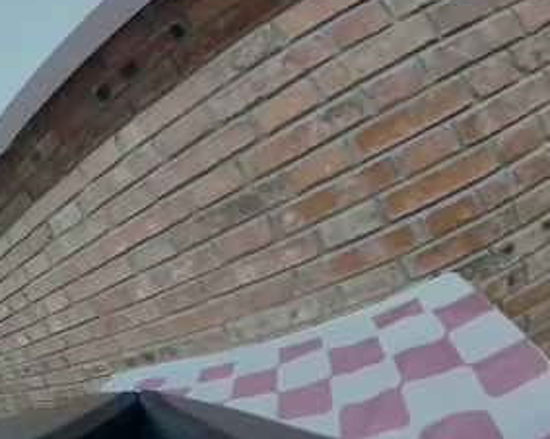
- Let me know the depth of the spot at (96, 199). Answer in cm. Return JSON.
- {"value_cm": 55.8}
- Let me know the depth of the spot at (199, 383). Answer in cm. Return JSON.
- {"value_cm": 52.3}
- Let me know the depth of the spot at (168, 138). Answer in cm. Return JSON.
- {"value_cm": 53.0}
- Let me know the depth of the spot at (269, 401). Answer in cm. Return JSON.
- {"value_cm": 42.2}
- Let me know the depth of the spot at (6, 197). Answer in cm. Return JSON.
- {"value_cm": 56.1}
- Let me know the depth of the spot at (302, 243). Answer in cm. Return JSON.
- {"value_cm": 56.3}
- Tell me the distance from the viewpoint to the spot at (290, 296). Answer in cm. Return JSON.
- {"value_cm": 58.3}
